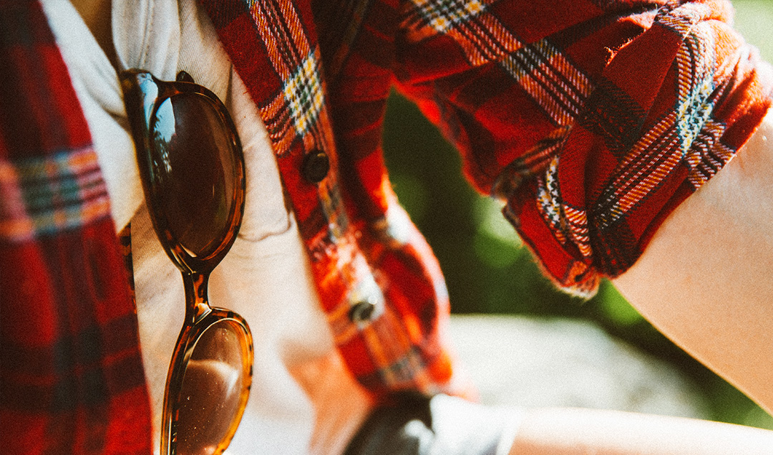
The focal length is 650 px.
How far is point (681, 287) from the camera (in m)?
0.23
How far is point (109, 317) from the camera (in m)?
0.17
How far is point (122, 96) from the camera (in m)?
0.18
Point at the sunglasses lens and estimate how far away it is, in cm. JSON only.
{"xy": [194, 172], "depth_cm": 19.5}
